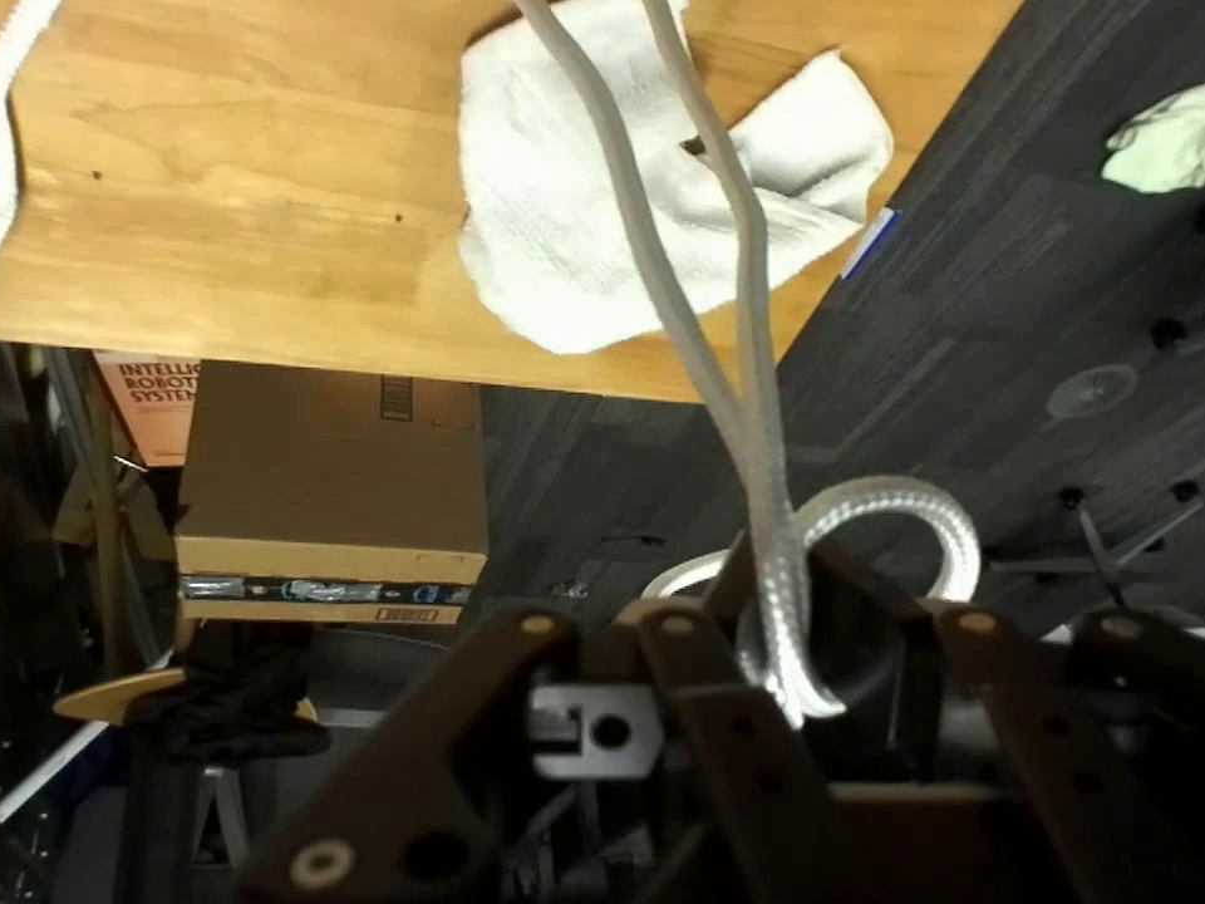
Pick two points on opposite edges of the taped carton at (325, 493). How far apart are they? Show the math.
Actual size ≈ 32.5 cm
Endpoints: (182, 490), (483, 497)
Size in the image = √((483 - 182)² + (497 - 490)²) = 301 px
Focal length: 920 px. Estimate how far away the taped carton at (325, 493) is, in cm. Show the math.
Distance from the camera = focal length × actual size / size in the image = 920 × 32.5 / 301 = 99.3 cm
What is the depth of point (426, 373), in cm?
67.0
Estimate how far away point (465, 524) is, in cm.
106.9
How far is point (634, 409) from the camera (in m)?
2.186
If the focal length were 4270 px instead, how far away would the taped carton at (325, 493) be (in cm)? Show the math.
Distance from the camera = focal length × actual size / size in the image = 4270 × 32.5 / 301 = 461.0 cm
